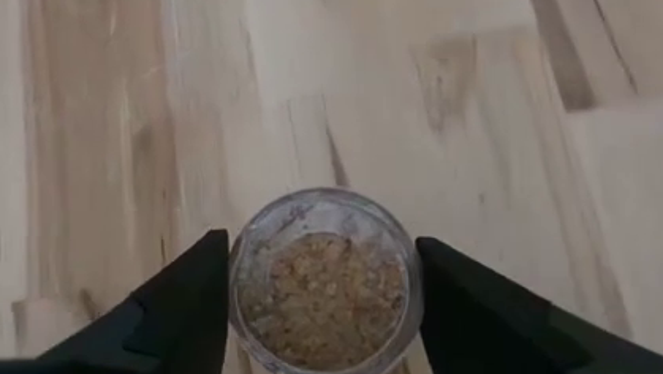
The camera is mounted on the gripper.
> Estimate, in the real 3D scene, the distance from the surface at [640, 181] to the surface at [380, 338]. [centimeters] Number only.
10.1
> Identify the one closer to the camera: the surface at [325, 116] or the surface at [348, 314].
surface at [348, 314]
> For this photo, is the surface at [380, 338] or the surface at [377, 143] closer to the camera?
surface at [380, 338]
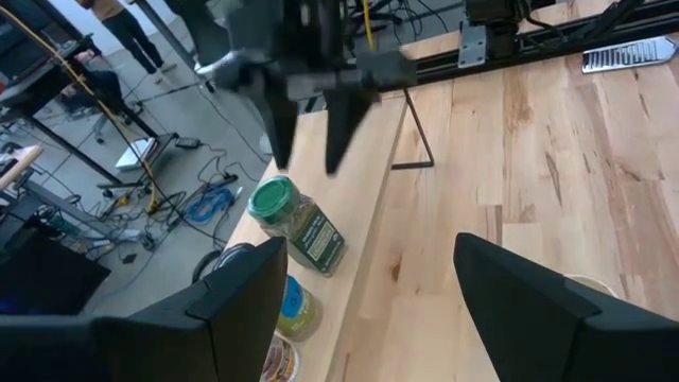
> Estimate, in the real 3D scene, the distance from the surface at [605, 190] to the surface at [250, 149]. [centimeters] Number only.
227.3
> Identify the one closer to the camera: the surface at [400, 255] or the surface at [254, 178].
surface at [400, 255]
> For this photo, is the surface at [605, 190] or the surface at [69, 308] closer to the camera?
surface at [605, 190]
